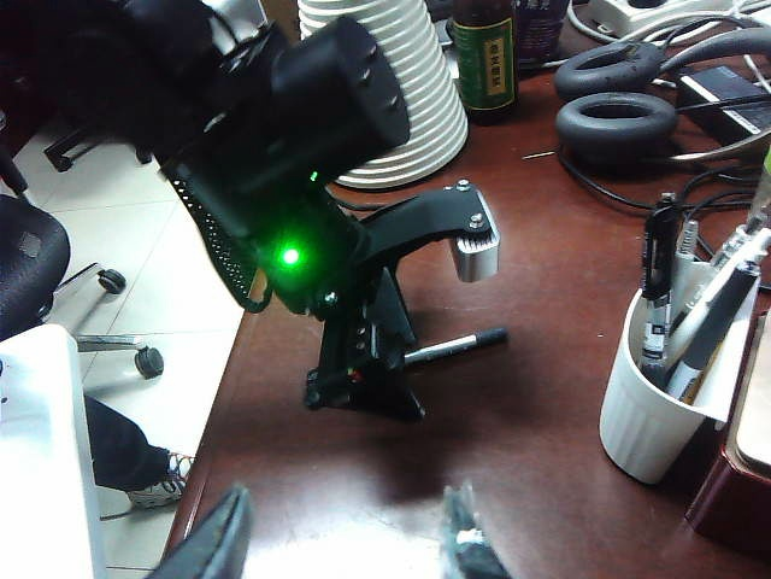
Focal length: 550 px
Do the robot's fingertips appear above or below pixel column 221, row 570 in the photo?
above

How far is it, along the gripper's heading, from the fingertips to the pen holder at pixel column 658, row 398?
approximately 128 mm

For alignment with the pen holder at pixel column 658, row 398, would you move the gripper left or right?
right

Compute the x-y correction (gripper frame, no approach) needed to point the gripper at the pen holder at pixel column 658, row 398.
right by 127 mm, down by 93 mm

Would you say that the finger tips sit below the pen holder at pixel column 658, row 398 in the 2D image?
yes

